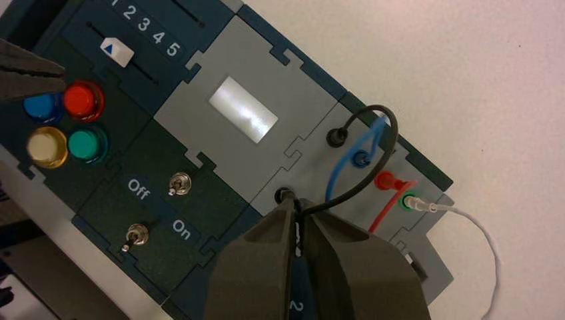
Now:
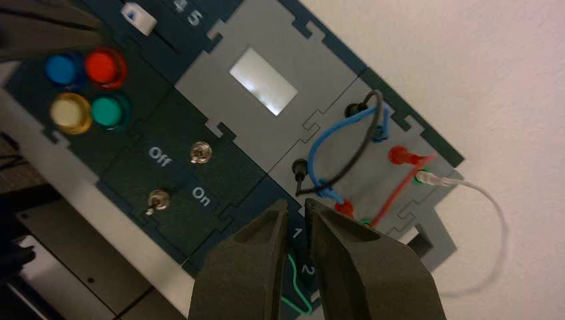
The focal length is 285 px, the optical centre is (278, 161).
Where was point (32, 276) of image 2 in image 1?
[11, 317]
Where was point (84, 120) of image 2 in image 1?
[62, 154]
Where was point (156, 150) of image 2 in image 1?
[135, 182]
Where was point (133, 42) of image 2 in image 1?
[111, 74]
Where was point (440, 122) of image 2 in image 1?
[428, 144]
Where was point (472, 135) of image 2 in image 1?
[462, 156]
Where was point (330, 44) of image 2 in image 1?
[309, 70]
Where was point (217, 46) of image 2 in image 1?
[196, 76]
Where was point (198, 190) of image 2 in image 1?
[179, 223]
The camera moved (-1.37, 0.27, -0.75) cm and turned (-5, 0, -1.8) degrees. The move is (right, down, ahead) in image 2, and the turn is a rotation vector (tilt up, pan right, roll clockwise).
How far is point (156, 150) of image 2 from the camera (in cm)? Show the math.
Same point in image 1: (135, 182)
Lens distortion: small
With the camera's turn undone = (135, 182) rotated by (5, 0, 1.8) degrees = (135, 153)
Disparity in x = 135 - 156 = -21 px
Pixels from centre = 135 - 278 = -143 px
Depth = (focal length * move right - pixels from centre * move ahead) / disparity = (285 * (-1.37) - (-143) * (-0.75)) / (-21) = (-390.45 - 107.25) / (-21) = -497.7 / (-21) = 23.7 cm
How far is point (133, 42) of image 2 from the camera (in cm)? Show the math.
Same point in image 1: (111, 74)
Lens distortion: small
With the camera's turn undone = (111, 74) rotated by (5, 0, 1.8) degrees = (109, 41)
Disparity in x = 109 - 133 = -24 px
Pixels from centre = 109 - 278 = -169 px
Depth = (focal length * move right - pixels from centre * move ahead) / disparity = (285 * (-1.37) - (-169) * (-0.75)) / (-24) = (-390.45 - 126.75) / (-24) = -517.2 / (-24) = 21.6 cm
